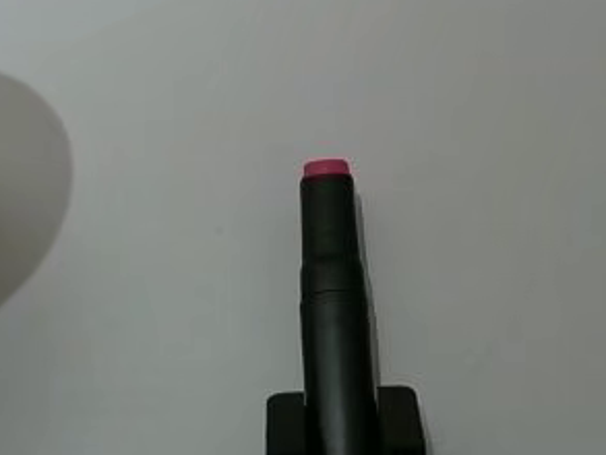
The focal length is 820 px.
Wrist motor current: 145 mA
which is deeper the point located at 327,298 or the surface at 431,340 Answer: the surface at 431,340
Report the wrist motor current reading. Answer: The wrist motor current is 145 mA.
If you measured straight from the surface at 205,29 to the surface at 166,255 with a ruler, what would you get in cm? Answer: 8.0 cm
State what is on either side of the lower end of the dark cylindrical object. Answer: A black block-like part, probably a gripper finger, is on each side of its lower end.
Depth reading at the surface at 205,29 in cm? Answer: 26.8 cm
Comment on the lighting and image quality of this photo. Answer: The photo is dimly lit and somewhat soft, with low resolution and a greyish cast.
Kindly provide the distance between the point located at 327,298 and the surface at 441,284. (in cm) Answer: 5.6 cm
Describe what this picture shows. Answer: A dark, slim cylindrical object with a pink tip, possibly a lipstick or marker, points up from the bottom edge over a plain pale surface, with black gripper-like parts on either side of its base and a rounded pale shape at the left edge.
